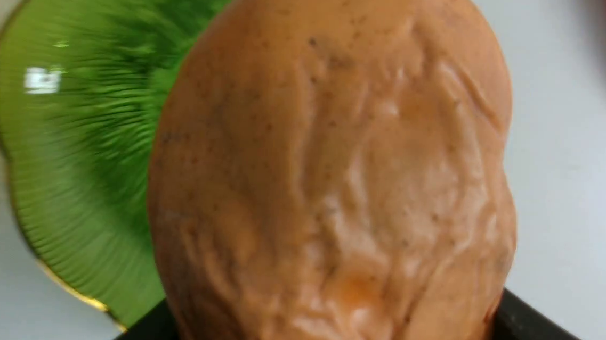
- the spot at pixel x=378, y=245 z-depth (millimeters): 69
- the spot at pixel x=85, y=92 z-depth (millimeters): 294
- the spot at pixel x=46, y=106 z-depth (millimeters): 292
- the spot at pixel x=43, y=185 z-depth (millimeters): 287
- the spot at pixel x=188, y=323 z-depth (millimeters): 79
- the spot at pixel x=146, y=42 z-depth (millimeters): 292
